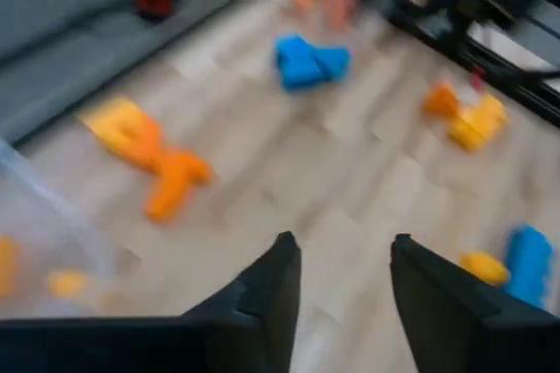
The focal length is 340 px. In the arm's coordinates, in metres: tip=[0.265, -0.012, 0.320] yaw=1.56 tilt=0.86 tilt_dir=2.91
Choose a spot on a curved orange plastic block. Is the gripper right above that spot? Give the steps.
Curved orange plastic block: at (183, 170)
Where the gripper would land: (257, 332)
Gap right in the image ≈ -0.112 m
Gap up in the image ≈ 0.187 m
Image right, in the arm's axes = (cos(yaw), sin(yaw)) = (cos(1.56), sin(1.56)) = (0.011, 1.000)
Image up, in the arm's axes = (-sin(yaw), cos(yaw)) = (-1.000, 0.011)
Move = gap right × image right + gap up × image up = -0.112 × (0.011, 1.000) + 0.187 × (-1.000, 0.011) = (-0.188, -0.110) m
Goal = tip + move = (0.265, -0.012) + (-0.188, -0.110) = (0.077, -0.122) m
Length of the move = √((-0.188)² + (-0.110)²) = 0.218 m
Lined up (within 0.02 m)? 0.218 ≥ 0.02, so no
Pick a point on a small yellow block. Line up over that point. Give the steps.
Small yellow block: at (477, 263)
Where the gripper would land: (257, 332)
Gap right in the image ≈ 0.290 m
Gap up in the image ≈ 0.090 m
Image right, in the arm's axes = (cos(yaw), sin(yaw)) = (cos(1.56), sin(1.56)) = (0.011, 1.000)
Image up, in the arm's axes = (-sin(yaw), cos(yaw)) = (-1.000, 0.011)
Move = gap right × image right + gap up × image up = 0.290 × (0.011, 1.000) + 0.090 × (-1.000, 0.011) = (-0.087, 0.291) m
Goal = tip + move = (0.265, -0.012) + (-0.087, 0.291) = (0.178, 0.279) m
Length of the move = √((-0.087)² + 0.291²) = 0.304 m
Already lined up (within 0.02 m)? 0.304 ≥ 0.02, so no
